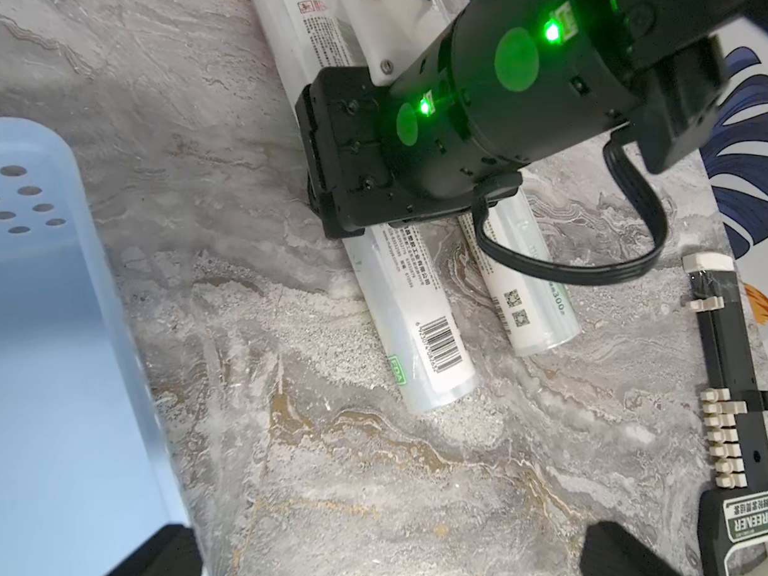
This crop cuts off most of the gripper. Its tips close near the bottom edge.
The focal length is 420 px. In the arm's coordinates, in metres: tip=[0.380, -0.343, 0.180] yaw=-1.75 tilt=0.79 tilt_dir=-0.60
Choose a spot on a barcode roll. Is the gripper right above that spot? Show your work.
Barcode roll: at (429, 343)
Going straight down, the gripper lands at: (282, 473)
Offset right in the picture ≈ 0.074 m
Offset up in the picture ≈ 0.068 m
Picture right, in the arm's axes = (cos(yaw), sin(yaw)) = (cos(-1.75), sin(-1.75)) = (-0.178, -0.984)
Picture up, in the arm's axes = (-sin(yaw), cos(yaw)) = (0.984, -0.178)
Move = offset right * picture right + offset up * picture up = 0.074 * (-0.178, -0.984) + 0.068 * (0.984, -0.178) = (0.054, -0.085) m
Target = tip + move = (0.380, -0.343) + (0.054, -0.085) = (0.434, -0.428) m
Length of the move = sqrt(0.054^2 + (-0.085)^2) = 0.101 m
Lined up (within 0.02 m)? 0.101 >= 0.02, so no
